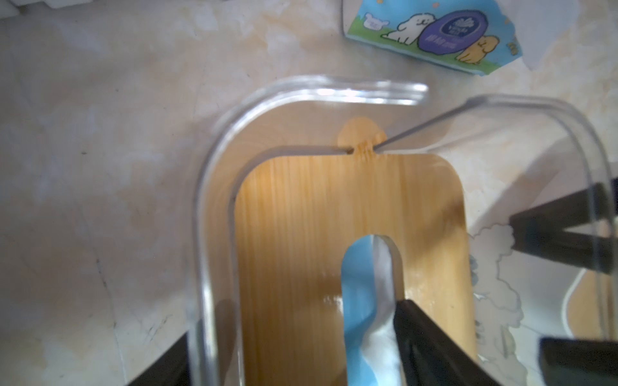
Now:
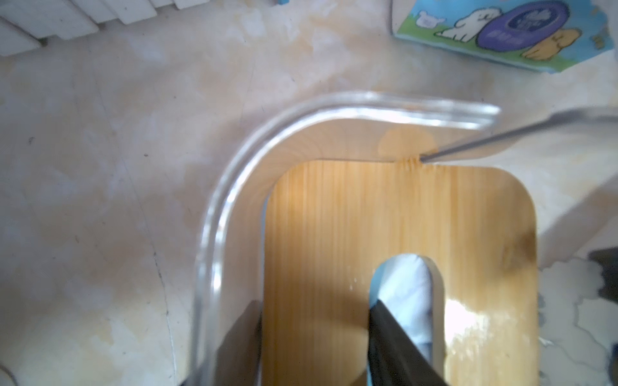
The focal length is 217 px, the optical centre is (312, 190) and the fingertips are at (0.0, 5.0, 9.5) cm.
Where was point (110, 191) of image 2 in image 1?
[39, 194]
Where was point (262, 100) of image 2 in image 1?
[216, 95]
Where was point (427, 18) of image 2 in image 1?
[373, 20]
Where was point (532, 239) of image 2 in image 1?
[462, 211]
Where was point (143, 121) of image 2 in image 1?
[79, 116]
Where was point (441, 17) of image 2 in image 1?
[385, 20]
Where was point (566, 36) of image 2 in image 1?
[489, 43]
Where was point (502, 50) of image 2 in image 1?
[440, 53]
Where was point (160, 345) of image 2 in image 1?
[107, 362]
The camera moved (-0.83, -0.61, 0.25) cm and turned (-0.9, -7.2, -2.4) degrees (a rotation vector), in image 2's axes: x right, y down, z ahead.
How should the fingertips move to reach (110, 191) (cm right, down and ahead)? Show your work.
Match in image 1: (39, 194)
Lens distortion: small
Without the rotation = (39, 194) rotated by (0.9, 7.2, 2.4) degrees = (100, 181)
Shift in x = 100 − 110 = -10 px
Pixels from centre = 100 − 312 = -212 px
Depth = (focal length × move right − pixels from centre × move ahead) ÷ shift = (217 × (-0.83) − (-212) × 0.25) ÷ (-10) = (-180.11 − (-53)) ÷ (-10) = -127.11 ÷ (-10) = 12.7 cm
Right of the camera = (x − centre x) × depth ÷ focal length = (110 − 312) × 12.7 ÷ 217 = -11.8 cm
Down from the camera = (y − centre y) × depth ÷ focal length = (191 − 190) × 12.7 ÷ 217 = 0.1 cm
Offset = (right, down, depth) − fingertips = (-11.8, 0.1, 12.7) − (0.0, 5.0, 9.5) = (-11.8, -4.9, 3.2) cm
Would closing now pinch that exact spot? no
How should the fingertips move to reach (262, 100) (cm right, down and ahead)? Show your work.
Match in image 1: (216, 95)
Lens distortion: small
Without the rotation = (216, 95) rotated by (0.9, 7.2, 2.4) degrees = (250, 92)
Shift in x = 250 − 262 = -12 px
Pixels from centre = 250 − 312 = -62 px
Depth = (focal length × move right − pixels from centre × move ahead) ÷ shift = (217 × (-0.83) − (-62) × 0.25) ÷ (-12) = (-180.11 − (-15.5)) ÷ (-12) = -164.61 ÷ (-12) = 13.7 cm
Right of the camera ≈ -3.2 cm
Down from the camera ≈ -5.4 cm
Offset = (right, down, depth) − fingertips = (-3.2, -5.4, 13.7) − (0.0, 5.0, 9.5) = (-3.2, -10.4, 4.2) cm
Would closing now pinch that exact spot? no
